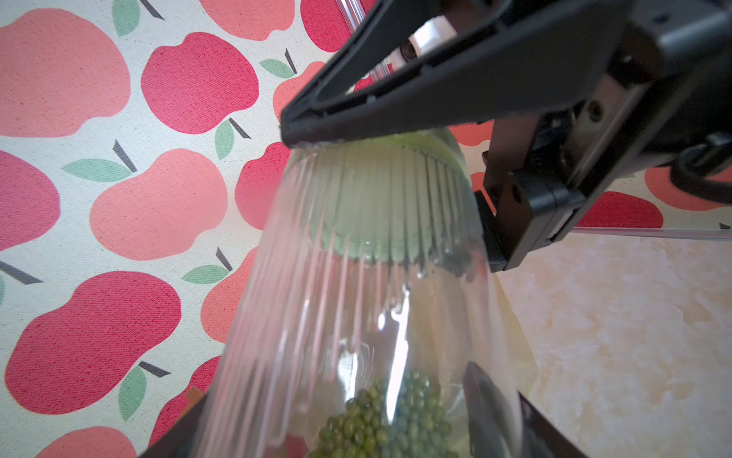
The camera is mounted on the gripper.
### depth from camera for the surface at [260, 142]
about 50.2 cm

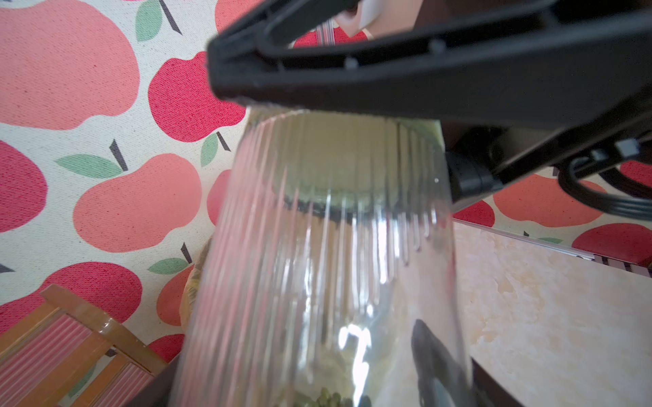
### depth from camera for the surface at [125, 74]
about 34.2 cm

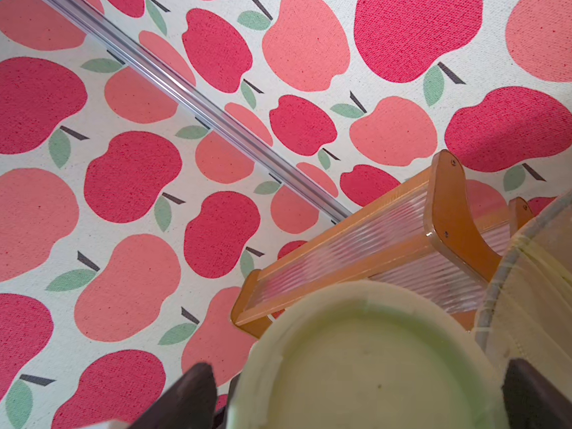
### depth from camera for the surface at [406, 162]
about 60.2 cm

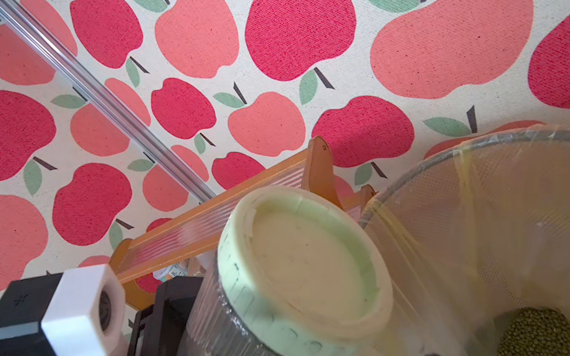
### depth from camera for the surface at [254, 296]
about 11.0 cm

